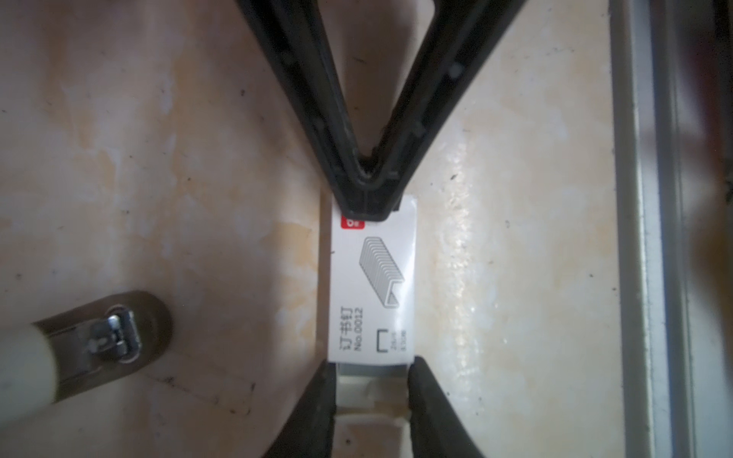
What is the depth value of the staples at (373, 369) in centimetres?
The depth is 8.9 cm.
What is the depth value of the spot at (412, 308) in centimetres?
The depth is 8.7 cm.
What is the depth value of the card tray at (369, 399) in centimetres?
The depth is 8.8 cm.
